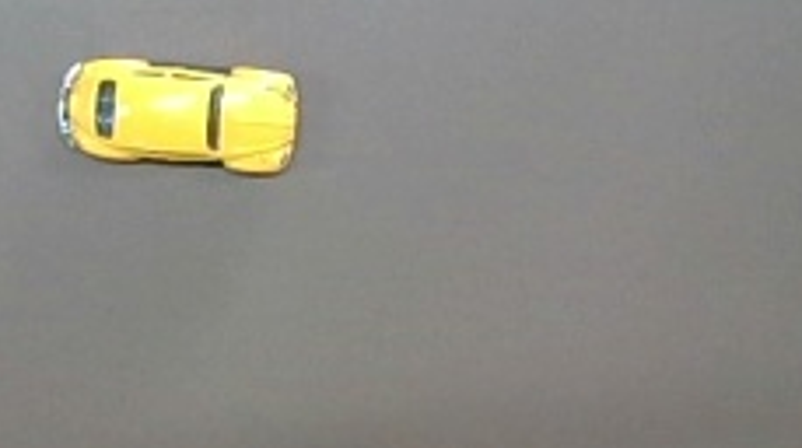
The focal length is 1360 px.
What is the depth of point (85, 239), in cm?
65.2
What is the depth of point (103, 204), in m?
0.65
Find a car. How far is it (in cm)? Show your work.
Position in the image: (176, 113)
Endpoints: (61, 104), (298, 126)
Size in pixels = sqrt((298 - 61)**2 + (126 - 104)**2) = 238 px
Actual size ~ 11.0 cm
Depth = focal length * actual size / size in pixels = 1360 * 11.0 / 238 = 62.9 cm
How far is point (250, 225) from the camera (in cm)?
65.2
